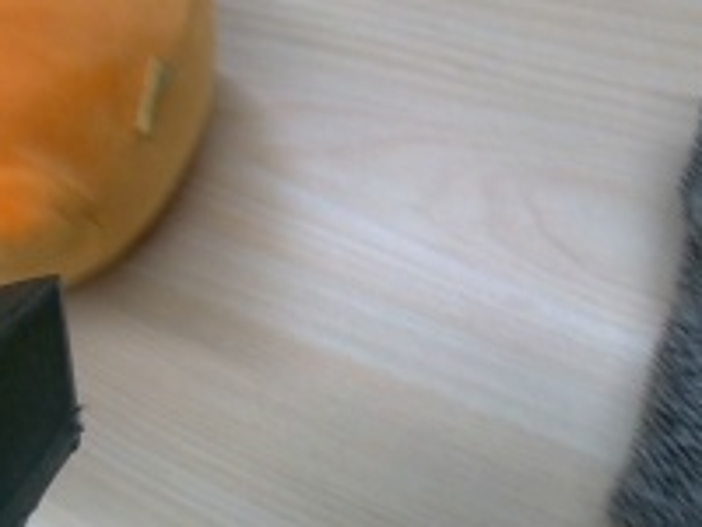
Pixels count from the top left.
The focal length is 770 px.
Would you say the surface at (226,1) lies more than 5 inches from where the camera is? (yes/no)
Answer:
yes
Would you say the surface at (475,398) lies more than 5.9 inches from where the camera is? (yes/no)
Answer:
yes
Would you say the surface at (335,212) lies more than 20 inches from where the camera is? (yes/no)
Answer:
no
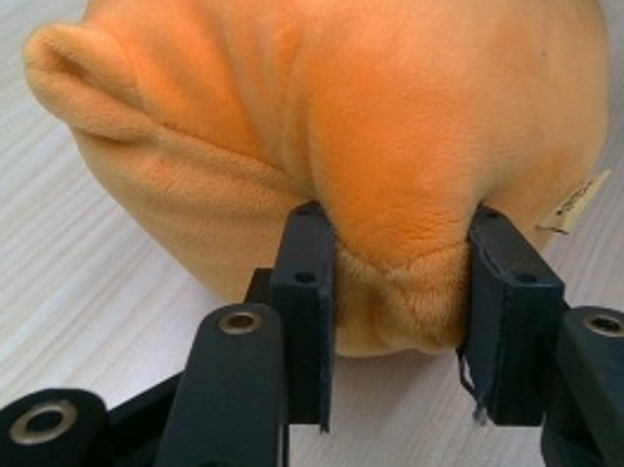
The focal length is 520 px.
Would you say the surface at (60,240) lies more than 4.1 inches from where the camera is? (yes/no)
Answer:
yes
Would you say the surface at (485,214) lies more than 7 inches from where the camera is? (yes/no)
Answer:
no
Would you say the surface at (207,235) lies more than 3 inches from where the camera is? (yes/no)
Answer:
yes
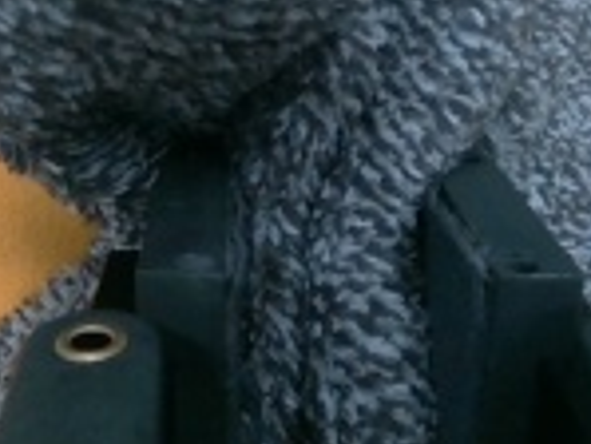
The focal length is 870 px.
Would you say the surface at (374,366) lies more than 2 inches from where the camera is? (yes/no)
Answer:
yes
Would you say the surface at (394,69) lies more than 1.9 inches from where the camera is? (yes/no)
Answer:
yes
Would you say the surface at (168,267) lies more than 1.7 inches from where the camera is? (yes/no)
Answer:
yes
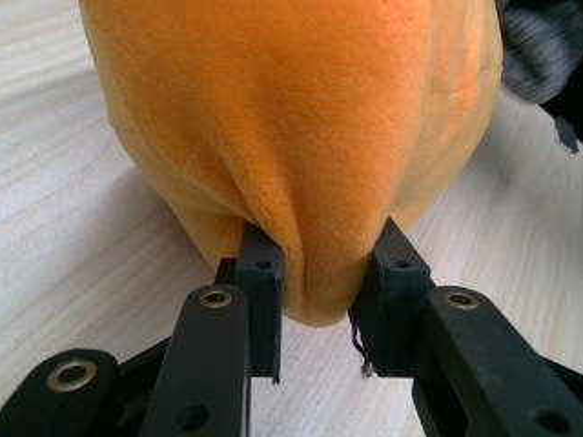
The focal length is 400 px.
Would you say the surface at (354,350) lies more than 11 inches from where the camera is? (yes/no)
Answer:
no
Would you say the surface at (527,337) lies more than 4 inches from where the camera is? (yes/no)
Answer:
yes
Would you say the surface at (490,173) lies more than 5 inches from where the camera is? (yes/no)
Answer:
yes
